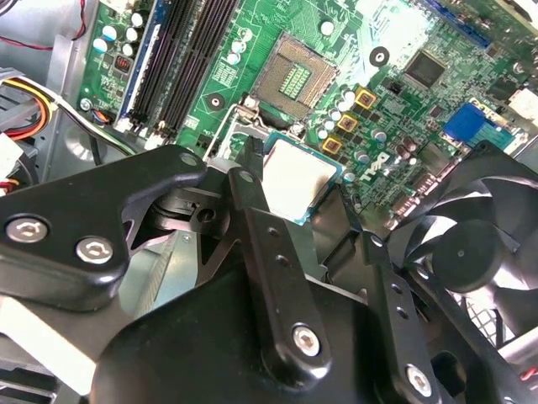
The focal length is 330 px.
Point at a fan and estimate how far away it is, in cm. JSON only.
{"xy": [482, 258], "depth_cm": 15.0}
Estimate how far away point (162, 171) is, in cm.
9.6
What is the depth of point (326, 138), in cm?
22.5
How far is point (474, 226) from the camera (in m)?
0.161
